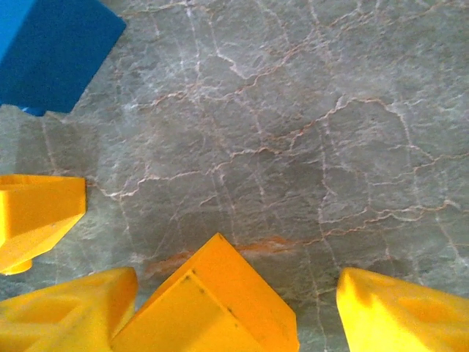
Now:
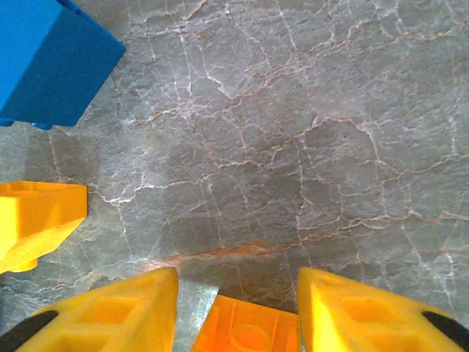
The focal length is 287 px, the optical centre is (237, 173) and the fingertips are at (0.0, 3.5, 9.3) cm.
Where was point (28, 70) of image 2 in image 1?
[14, 46]
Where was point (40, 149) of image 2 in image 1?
[33, 139]
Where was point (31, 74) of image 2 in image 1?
[17, 50]
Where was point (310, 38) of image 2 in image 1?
[333, 9]
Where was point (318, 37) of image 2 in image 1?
[342, 7]
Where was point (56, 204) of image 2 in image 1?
[49, 198]
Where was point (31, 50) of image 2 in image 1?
[15, 22]
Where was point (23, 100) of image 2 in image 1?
[10, 81]
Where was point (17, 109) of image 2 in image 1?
[4, 90]
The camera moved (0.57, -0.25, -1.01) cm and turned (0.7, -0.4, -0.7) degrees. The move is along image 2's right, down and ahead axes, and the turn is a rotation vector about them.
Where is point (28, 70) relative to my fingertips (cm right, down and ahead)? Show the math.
Same point in image 1: (14, 46)
Lens distortion: small
With the camera's turn undone = (14, 46) rotated by (-0.7, 0.4, 0.7) degrees = (20, 48)
Parallax in y = 48 − 70 = -22 px
Pixels from centre = 48 − 173 = -125 px
Depth = (focal length × move down − pixels from centre × move ahead) ÷ parallax = (287 × (-0.25) − (-125) × (-1.01)) ÷ (-22) = (-71.75 − 126.25) ÷ (-22) = -198 ÷ (-22) = 9.0 cm
Right of the camera = (x − centre x) × depth ÷ focal length = (28 − 237) × 9.0 ÷ 287 = -6.6 cm
Down from the camera = (y − centre y) × depth ÷ focal length = (70 − 173) × 9.0 ÷ 287 = -3.2 cm
Offset = (right, down, depth) − fingertips = (-6.6, -3.2, 9.0) − (0.0, 3.5, 9.3) = (-6.6, -6.7, -0.3) cm
Would the fingertips close on that exact spot? no
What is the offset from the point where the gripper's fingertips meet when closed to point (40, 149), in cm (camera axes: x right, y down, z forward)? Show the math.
Same point in image 1: (33, 139)
Lens distortion: small
With the camera's turn undone = (33, 139) rotated by (-0.7, 0.4, 0.7) degrees = (37, 140)
Parallax in y = 140 − 149 = -9 px, too small to triangulate
Estimated depth ≈ 11.8 cm
Right of the camera = (x − centre x) × depth ÷ focal length = (40 − 237) × 11.8 ÷ 287 = -8.1 cm
Down from the camera = (y − centre y) × depth ÷ focal length = (149 − 173) × 11.8 ÷ 287 = -1.0 cm
Offset = (right, down, depth) − fingertips = (-8.1, -1.0, 11.8) − (0.0, 3.5, 9.3) = (-8.1, -4.5, 2.5) cm
Would the fingertips close on that exact spot? no
